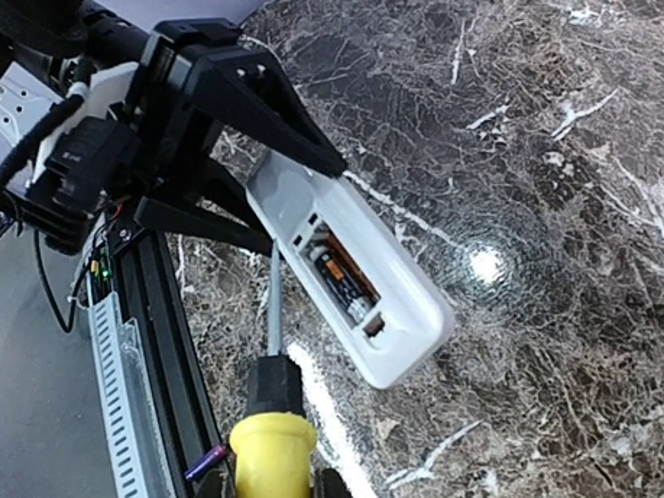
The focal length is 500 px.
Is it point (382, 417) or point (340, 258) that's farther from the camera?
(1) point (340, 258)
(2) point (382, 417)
2
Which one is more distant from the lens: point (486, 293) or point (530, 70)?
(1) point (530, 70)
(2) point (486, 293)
1
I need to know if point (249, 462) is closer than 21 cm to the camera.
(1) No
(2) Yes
2
